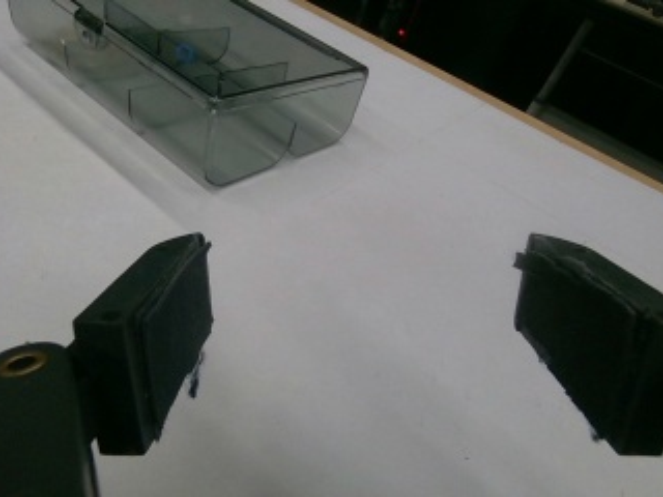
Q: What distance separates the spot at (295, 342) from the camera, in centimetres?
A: 17.2 cm.
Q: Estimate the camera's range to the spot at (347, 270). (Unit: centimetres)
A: 21.0 cm.
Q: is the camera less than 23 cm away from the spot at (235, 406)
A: Yes.
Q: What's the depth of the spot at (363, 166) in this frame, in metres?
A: 0.284 m.
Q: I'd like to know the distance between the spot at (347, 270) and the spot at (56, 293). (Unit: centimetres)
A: 11.7 cm.
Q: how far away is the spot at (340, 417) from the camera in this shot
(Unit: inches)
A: 6.1 in.
